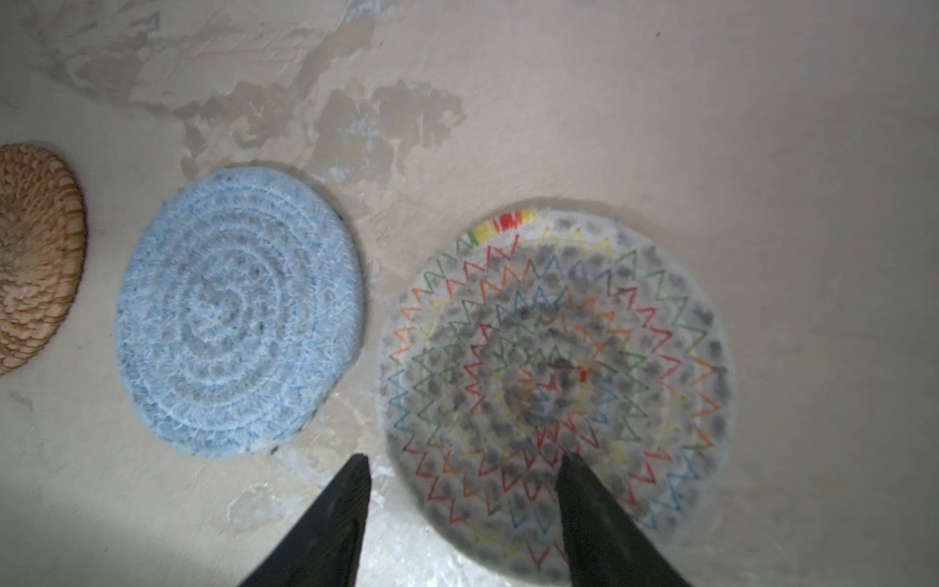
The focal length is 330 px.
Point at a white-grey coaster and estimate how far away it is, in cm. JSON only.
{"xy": [559, 356], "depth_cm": 10.1}
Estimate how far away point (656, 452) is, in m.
0.09
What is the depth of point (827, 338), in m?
0.09
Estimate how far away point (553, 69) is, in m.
0.12
